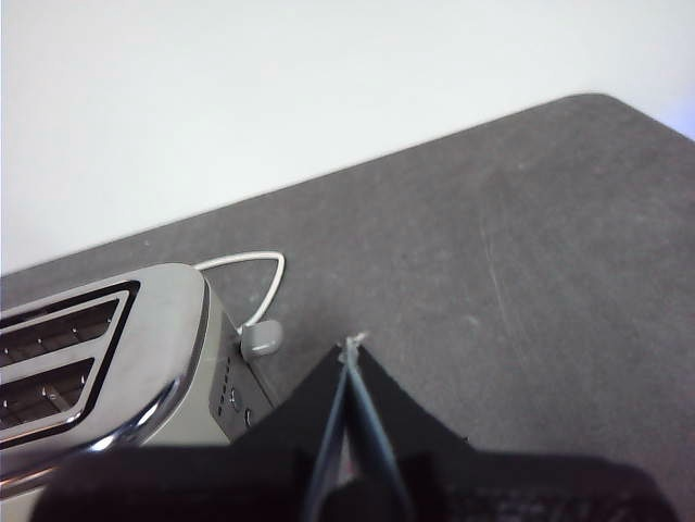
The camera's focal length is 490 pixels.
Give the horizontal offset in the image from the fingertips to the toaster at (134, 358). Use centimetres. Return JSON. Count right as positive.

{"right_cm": -11.9}

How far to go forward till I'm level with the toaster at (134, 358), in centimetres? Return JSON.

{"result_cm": 11.2}

